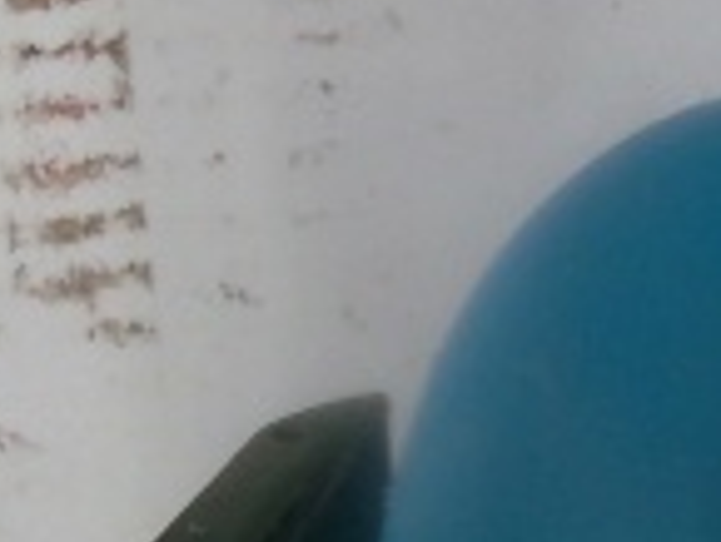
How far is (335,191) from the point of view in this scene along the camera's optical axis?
0.225 m

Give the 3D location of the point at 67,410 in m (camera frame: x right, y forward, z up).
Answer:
(-0.060, 0.248, -0.030)

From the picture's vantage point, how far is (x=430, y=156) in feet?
0.716

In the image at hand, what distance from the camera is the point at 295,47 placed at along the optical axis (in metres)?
0.224

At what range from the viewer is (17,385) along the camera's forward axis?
25.0 cm

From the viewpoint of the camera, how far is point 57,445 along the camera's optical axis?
249 mm

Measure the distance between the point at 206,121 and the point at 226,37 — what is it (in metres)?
0.017

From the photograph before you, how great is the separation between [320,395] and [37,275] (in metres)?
0.063

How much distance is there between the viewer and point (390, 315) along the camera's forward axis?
0.735ft

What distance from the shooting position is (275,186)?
0.748ft

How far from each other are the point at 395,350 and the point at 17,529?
9.6cm

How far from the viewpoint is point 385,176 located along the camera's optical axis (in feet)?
0.726

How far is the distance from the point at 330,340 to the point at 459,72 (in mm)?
60

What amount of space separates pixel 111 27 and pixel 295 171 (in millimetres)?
44

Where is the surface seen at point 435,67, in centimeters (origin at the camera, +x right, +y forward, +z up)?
(1.5, 21.6, 3.9)

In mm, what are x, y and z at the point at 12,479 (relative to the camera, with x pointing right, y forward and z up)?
(-73, 254, -46)

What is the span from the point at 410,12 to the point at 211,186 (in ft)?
0.173

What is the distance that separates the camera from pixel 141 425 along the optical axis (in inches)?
9.57
